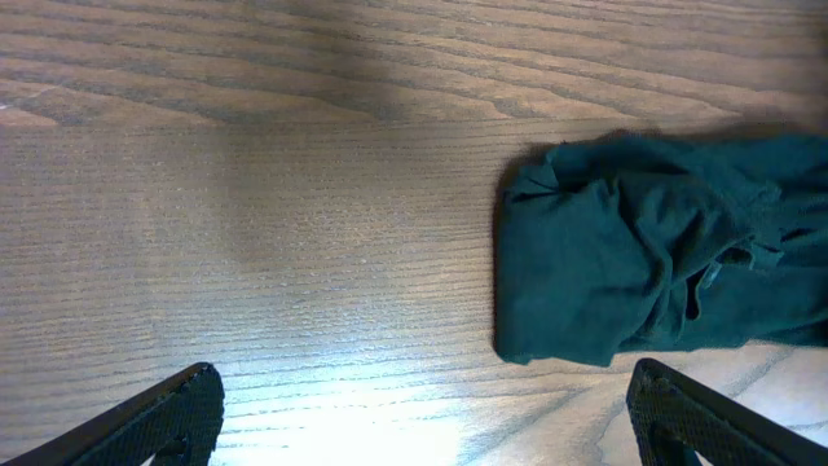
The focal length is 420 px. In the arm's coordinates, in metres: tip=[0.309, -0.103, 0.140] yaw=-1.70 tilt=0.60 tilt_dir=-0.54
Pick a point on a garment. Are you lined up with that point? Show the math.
Garment: at (663, 253)
Where the gripper would land if lowered straight down: (344, 315)
Gap right in the picture ≈ 0.207 m
Gap up in the picture ≈ 0.040 m
Picture right, in the arm's axes = (cos(yaw), sin(yaw)) = (cos(-1.70), sin(-1.70)) = (-0.129, -0.992)
Picture up, in the arm's axes = (-sin(yaw), cos(yaw)) = (0.992, -0.129)
Move = gap right · picture right + gap up · picture up = 0.207 · (-0.129, -0.992) + 0.040 · (0.992, -0.129) = (0.013, -0.211) m
Goal = tip + move = (0.309, -0.103) + (0.013, -0.211) = (0.322, -0.314) m
Distance to move = √(0.013² + (-0.211)²) = 0.211 m
Lined up (within 0.02 m)? 0.211 ≥ 0.02, so no
